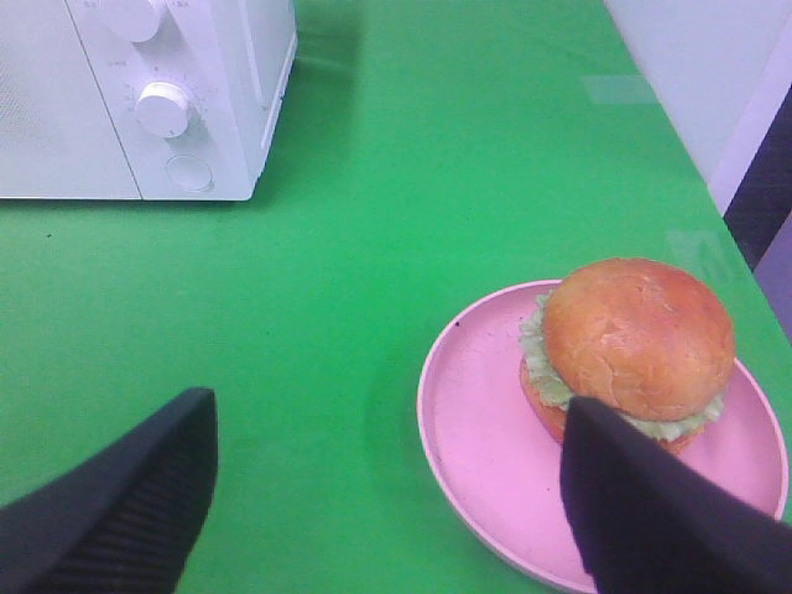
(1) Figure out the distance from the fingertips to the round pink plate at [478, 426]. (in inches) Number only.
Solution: 10.9
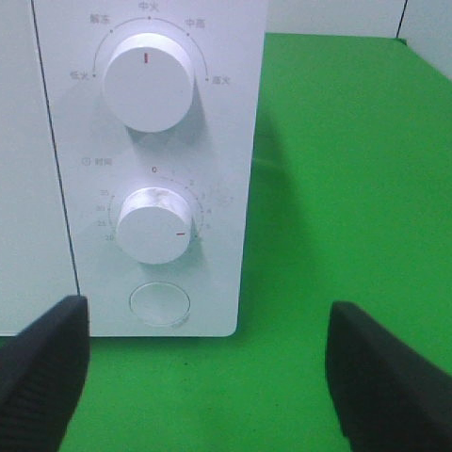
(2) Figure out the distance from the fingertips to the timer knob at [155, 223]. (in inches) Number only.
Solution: 4.4
